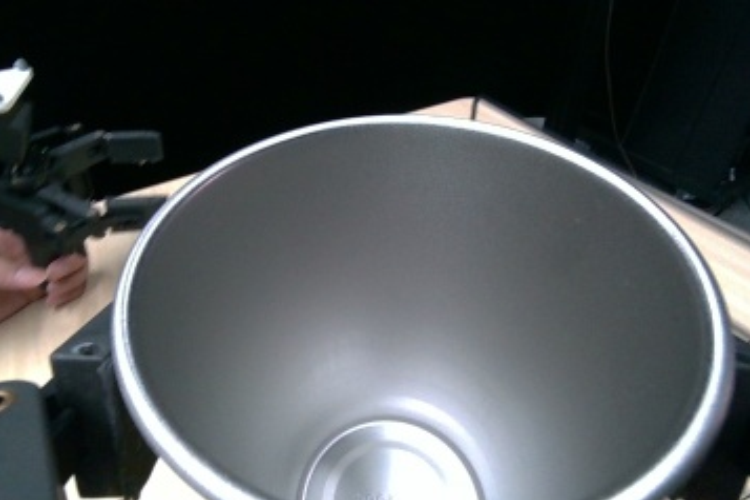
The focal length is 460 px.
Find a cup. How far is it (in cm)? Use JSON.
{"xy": [421, 305], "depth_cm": 10.1}
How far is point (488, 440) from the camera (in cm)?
9.7
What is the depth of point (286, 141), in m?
0.081
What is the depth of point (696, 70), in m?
1.259
